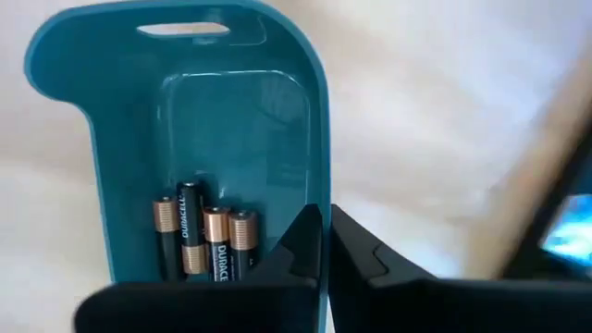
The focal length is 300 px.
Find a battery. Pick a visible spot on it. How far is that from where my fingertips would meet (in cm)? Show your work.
Where the fingertips would meet: pixel (325, 217), depth ≈ 10.9 cm
Battery: pixel (163, 206), depth ≈ 16.3 cm
Forward = object depth - fingertip depth = 16.3 - 10.9 = 5.4 cm
Right of the fingertips ≈ -8.2 cm
Down from the fingertips ≈ 0.4 cm
Straight-line distance = sqrt(forward^2 + right^2 + down^2) = sqrt(5.4^2 + (-8.2)^2 + 0.4^2) = 9.8 cm
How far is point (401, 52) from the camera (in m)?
0.189
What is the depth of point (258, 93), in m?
0.159
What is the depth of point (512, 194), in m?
0.244
